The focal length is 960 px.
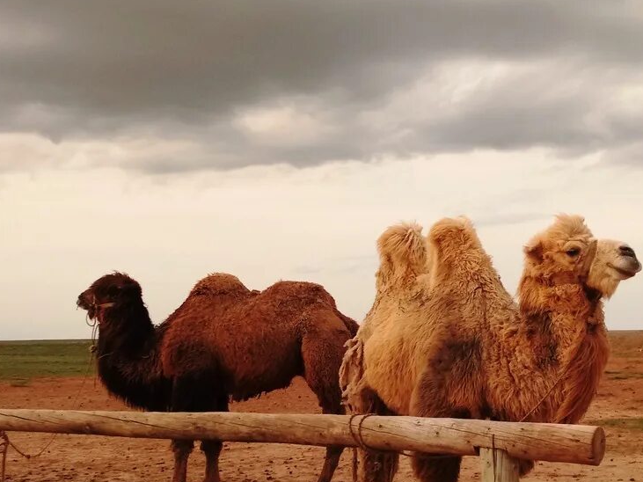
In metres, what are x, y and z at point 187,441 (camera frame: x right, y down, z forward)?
(-1.36, 2.08, 9.95)

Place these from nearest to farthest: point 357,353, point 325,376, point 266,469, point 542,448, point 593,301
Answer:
point 542,448, point 593,301, point 357,353, point 325,376, point 266,469

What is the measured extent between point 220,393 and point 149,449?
15.3ft

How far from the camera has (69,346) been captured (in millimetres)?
74055

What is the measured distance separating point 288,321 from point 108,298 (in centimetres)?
219

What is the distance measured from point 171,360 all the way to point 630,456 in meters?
6.33

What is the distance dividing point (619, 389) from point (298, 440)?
19.8m

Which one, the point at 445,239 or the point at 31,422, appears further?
the point at 31,422

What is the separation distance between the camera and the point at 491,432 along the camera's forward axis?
207 inches

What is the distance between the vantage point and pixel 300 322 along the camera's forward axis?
1004 centimetres

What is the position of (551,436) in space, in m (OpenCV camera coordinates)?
(1.24, 1.06, 5.03)

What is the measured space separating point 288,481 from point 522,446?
6.31 metres

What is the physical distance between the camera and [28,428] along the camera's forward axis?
8.27 metres

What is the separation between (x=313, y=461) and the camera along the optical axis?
41.5ft

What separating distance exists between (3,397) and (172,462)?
545 inches

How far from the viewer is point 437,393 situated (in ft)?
20.4

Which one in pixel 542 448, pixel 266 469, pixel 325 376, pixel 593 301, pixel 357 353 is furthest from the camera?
pixel 266 469

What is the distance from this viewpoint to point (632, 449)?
13268 mm

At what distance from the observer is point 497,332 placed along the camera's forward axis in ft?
20.6

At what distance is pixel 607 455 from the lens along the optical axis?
12.5 metres

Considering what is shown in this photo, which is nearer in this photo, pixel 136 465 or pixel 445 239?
pixel 445 239

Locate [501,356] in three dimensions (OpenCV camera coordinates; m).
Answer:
(1.18, 0.76, 6.15)
